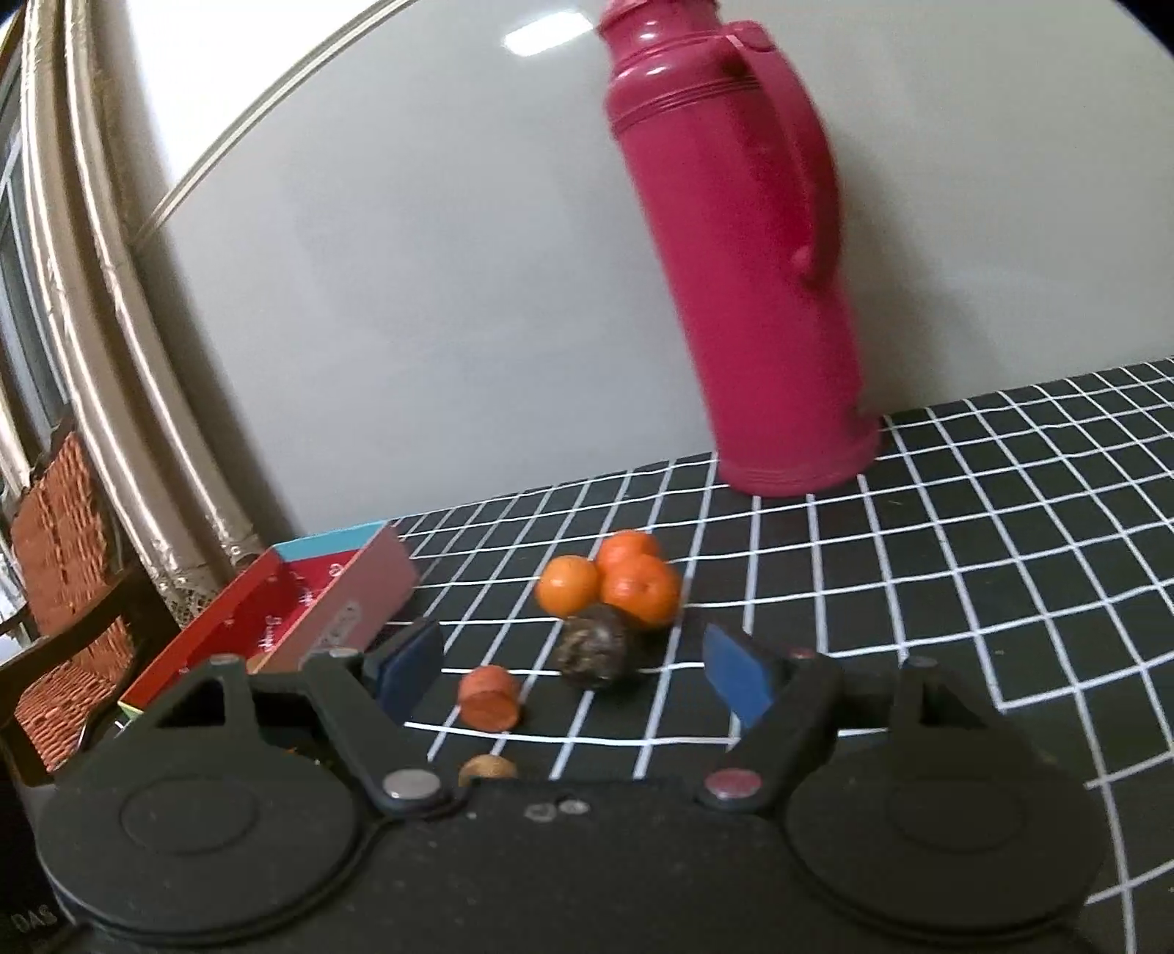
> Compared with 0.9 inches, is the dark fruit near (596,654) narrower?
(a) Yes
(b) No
b
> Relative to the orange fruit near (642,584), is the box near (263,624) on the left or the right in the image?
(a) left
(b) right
a
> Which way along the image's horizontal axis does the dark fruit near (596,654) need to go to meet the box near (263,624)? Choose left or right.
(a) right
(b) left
b
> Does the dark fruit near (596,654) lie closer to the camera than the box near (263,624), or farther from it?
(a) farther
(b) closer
b
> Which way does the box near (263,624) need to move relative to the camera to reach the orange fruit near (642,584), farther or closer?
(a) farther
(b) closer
b
